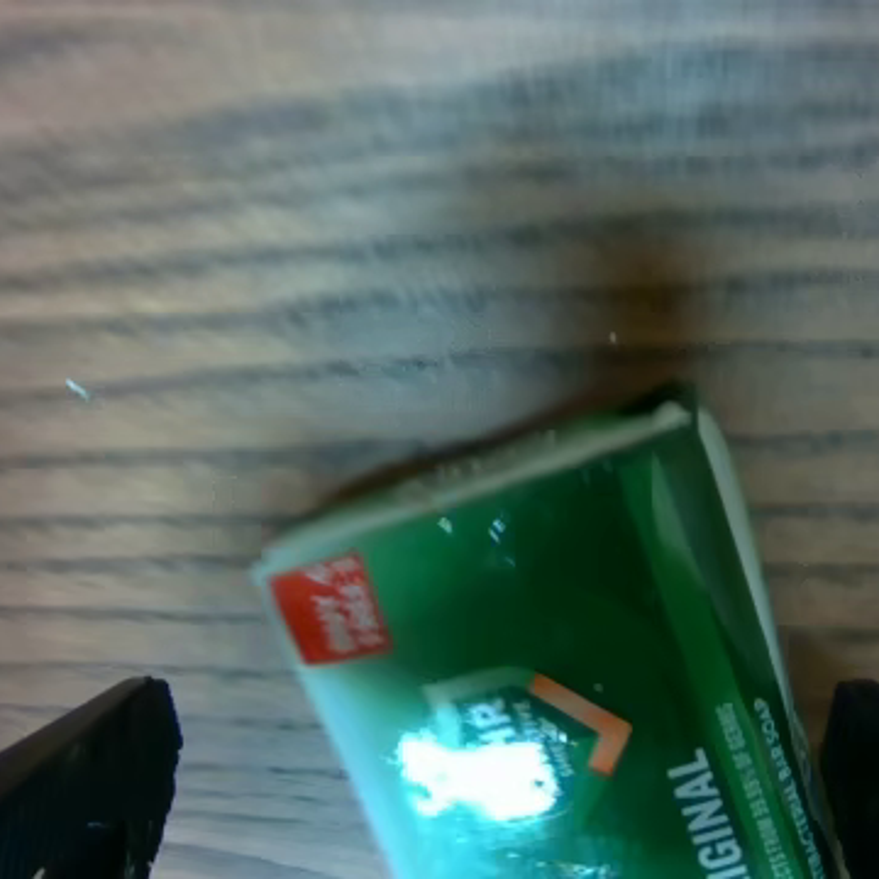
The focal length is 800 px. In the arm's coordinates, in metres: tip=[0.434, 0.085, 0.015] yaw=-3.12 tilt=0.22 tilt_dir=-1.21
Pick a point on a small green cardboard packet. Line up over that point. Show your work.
Small green cardboard packet: at (518, 614)
Where the gripper would land: (487, 727)
Gap right in the image ≈ 0.004 m
Gap up in the image ≈ 0.018 m
Image right, in the arm's axes = (cos(yaw), sin(yaw)) = (cos(-3.12), sin(-3.12)) = (-1.000, -0.022)
Image up, in the arm's axes = (-sin(yaw), cos(yaw)) = (0.022, -1.000)
Move = gap right · image right + gap up · image up = 0.004 · (-1.000, -0.022) + 0.018 · (0.022, -1.000) = (-0.004, -0.018) m
Target = tip + move = (0.434, 0.085) + (-0.004, -0.018) = (0.430, 0.067) m
Distance to move = √((-0.004)² + (-0.018)²) = 0.018 m
Lined up already (within 0.02 m)? 0.018 < 0.02, so yes
